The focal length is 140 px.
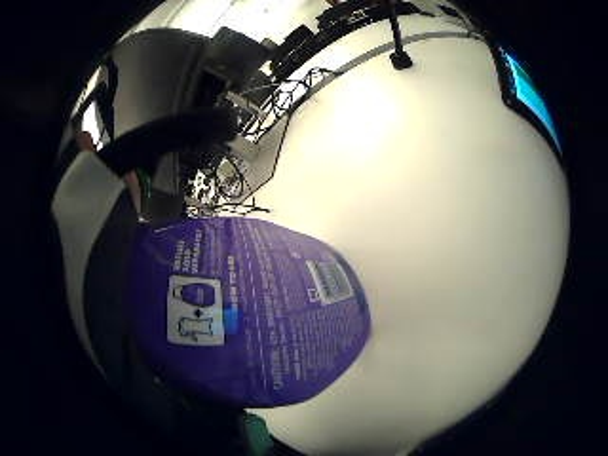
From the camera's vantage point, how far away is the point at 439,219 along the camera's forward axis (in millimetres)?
75

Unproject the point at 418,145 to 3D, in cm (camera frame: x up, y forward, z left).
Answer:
(6.5, 9.6, -9.6)

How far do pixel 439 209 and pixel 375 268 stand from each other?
0.064 m

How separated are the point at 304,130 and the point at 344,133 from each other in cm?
11.4

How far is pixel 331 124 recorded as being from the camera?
0.635ft

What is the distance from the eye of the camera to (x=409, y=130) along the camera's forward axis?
0.104 meters

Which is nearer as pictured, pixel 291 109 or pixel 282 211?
pixel 282 211

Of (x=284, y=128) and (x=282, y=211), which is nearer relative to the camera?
(x=282, y=211)

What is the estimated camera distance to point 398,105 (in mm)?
118

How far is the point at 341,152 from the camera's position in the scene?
0.161 meters

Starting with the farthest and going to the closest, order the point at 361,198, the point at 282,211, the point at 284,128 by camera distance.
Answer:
the point at 284,128, the point at 282,211, the point at 361,198

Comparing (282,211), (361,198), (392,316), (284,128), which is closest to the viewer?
(392,316)

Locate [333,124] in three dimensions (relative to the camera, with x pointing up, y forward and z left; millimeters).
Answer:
(144, 190, -38)

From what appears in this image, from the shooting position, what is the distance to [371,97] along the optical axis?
150mm

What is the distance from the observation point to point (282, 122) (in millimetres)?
337

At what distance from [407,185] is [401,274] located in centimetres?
6.8

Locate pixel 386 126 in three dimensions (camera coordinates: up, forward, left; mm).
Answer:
(100, 124, -84)

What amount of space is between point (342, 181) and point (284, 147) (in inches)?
8.05

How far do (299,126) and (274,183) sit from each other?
0.139 m

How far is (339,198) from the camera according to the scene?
144mm

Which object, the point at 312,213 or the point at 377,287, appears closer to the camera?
the point at 377,287

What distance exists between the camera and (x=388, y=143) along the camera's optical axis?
0.388 feet

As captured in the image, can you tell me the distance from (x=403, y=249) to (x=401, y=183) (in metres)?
0.053
